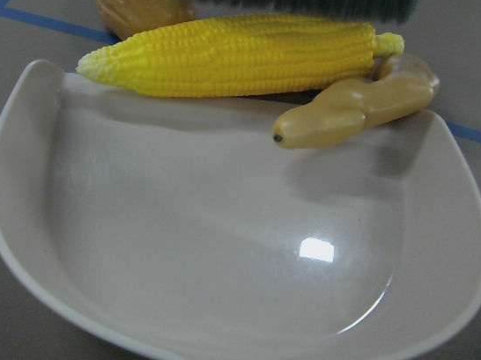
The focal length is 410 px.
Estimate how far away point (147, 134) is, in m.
0.240
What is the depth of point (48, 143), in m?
0.229
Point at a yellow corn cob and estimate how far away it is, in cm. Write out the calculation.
Location: (255, 54)
Opposite edges: (77, 66), (402, 44)
Size in pixels = sqrt((402 - 77)**2 + (66 - 44)**2) = 326 px
Actual size ~ 20.7 cm
Depth = focal length * actual size / size in pixels = 410 * 20.7 / 326 = 26.0 cm
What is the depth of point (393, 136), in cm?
26.1
